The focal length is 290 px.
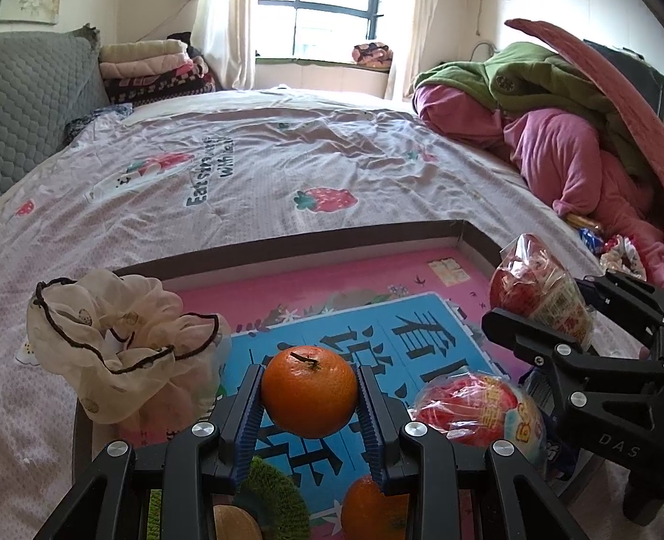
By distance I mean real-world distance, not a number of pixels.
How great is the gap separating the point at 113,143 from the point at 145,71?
1.126 m

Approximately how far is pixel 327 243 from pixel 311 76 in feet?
8.923

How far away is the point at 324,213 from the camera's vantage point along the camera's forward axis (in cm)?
29.8

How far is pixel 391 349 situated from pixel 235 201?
0.740 ft

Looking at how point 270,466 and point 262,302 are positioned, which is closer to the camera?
point 270,466

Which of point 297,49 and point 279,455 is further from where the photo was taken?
point 297,49

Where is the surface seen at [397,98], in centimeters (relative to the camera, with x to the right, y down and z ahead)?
(65.2, -165.9, 245.8)

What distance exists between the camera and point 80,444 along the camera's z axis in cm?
7.6

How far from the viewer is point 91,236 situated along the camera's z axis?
0.736ft

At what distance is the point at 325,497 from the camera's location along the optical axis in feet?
0.330

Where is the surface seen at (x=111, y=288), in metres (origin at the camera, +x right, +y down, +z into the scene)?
(-0.112, 0.007, 0.120)

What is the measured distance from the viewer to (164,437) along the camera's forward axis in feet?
0.364

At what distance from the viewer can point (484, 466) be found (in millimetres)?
60

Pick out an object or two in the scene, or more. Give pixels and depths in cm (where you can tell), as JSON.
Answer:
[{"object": "tray", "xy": [318, 243], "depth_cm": 21.9}, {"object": "green fuzzy ring", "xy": [279, 514]}, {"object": "bedspread", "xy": [270, 160], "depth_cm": 39.5}, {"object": "blue printed sheet", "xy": [413, 337], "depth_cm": 18.0}, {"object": "red wrapped snack ball", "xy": [475, 408], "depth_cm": 9.0}]

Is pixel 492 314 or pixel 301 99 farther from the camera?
pixel 301 99

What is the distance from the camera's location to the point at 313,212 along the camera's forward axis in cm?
29.8

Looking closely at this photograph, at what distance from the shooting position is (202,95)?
3.889 ft

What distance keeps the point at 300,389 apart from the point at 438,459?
0.051 m
